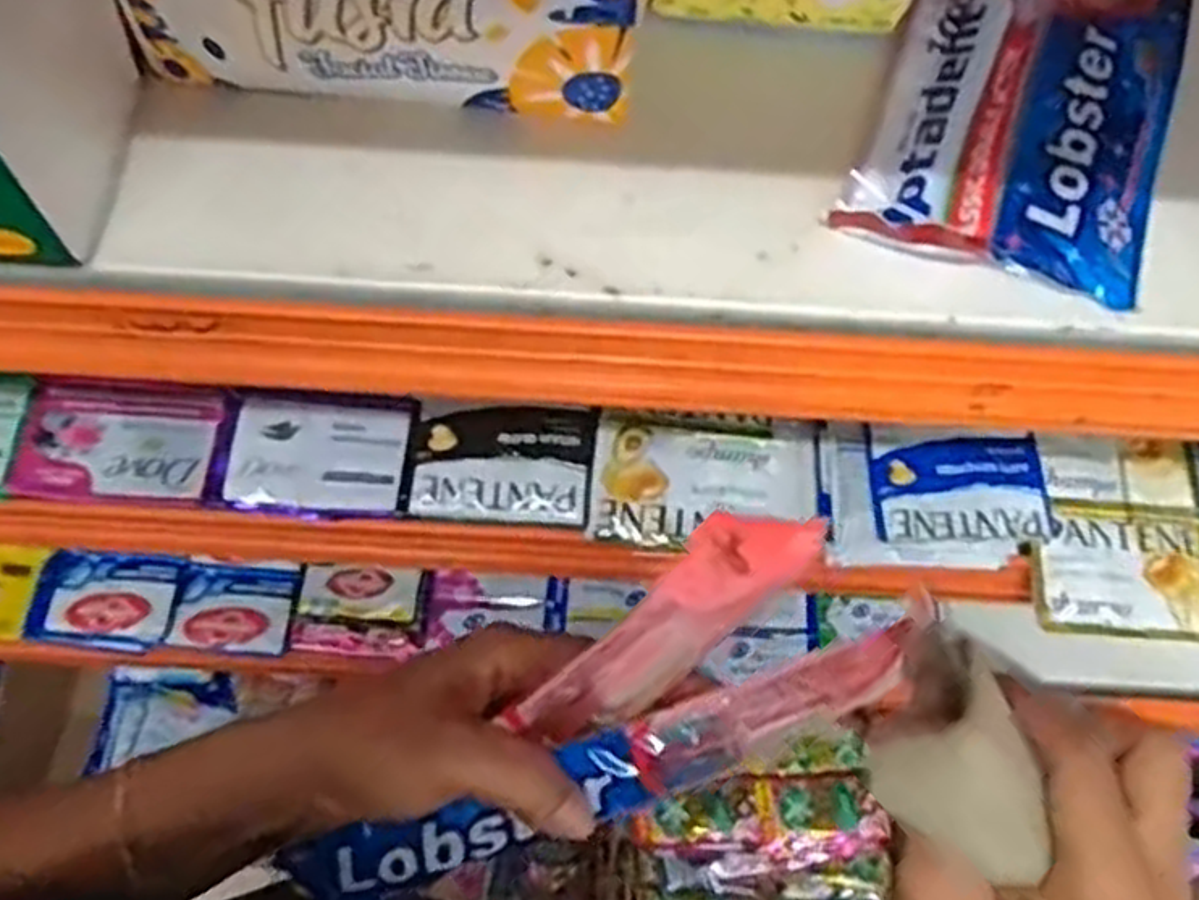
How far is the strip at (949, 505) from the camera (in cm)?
54.8
